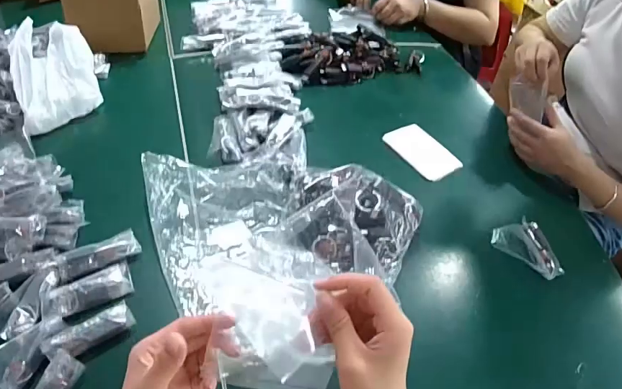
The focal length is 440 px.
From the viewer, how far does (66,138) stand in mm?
629

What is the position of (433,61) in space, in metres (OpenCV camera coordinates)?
(0.262, -0.275, 0.867)

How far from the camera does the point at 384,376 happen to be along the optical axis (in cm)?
30.4

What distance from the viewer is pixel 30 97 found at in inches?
22.97

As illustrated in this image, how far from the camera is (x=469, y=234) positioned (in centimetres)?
55.9

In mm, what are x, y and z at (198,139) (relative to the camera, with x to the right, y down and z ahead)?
(-161, -81, 626)

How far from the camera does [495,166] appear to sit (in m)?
0.675

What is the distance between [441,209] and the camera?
58.8cm

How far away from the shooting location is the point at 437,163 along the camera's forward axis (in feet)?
2.125

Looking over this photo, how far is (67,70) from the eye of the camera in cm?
61.9

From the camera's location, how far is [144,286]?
441mm

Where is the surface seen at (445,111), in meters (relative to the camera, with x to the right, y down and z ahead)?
(0.243, -0.149, 0.757)
